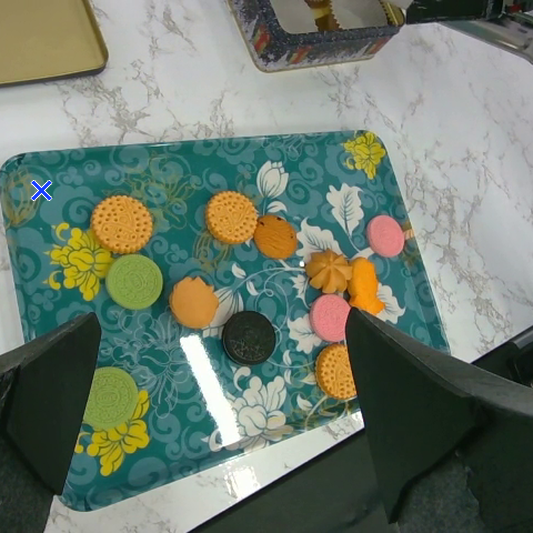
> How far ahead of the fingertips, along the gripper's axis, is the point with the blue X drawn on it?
Approximately 18.4 cm
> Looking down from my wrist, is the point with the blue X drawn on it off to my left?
Yes
